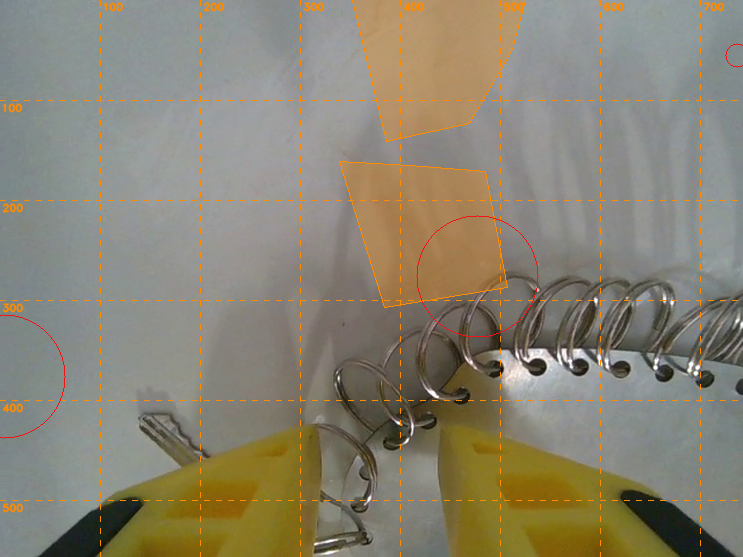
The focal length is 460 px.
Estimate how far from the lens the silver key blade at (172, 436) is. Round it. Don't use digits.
Twelve centimetres
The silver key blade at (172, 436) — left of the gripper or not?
Yes
